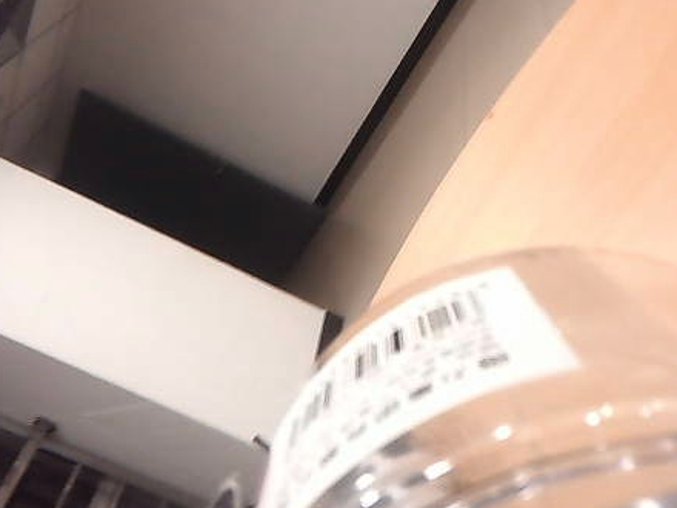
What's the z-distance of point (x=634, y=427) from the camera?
~0.076 meters

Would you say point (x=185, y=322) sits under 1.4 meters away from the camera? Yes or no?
no

